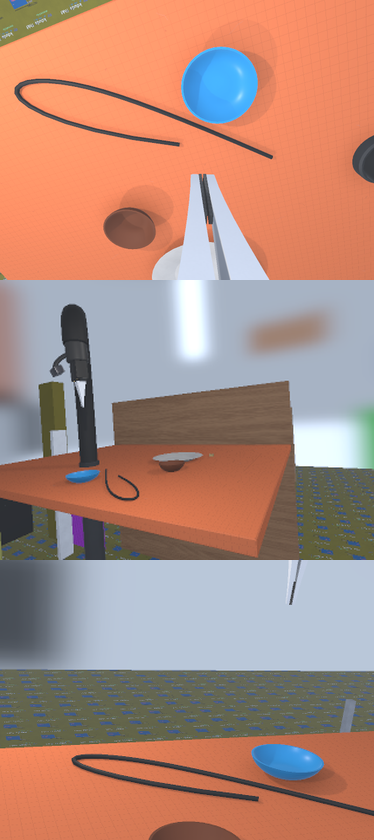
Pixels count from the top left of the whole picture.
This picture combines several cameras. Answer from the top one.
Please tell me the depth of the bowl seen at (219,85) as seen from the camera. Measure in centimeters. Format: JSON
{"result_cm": 34.4}

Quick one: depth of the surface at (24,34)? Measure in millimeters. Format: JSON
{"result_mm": 1201}

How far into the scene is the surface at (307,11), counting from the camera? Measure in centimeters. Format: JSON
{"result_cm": 30.5}

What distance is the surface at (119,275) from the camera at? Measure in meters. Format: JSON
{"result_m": 0.532}

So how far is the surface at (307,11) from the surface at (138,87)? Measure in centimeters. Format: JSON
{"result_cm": 26.0}

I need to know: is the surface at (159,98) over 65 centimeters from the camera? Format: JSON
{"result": false}

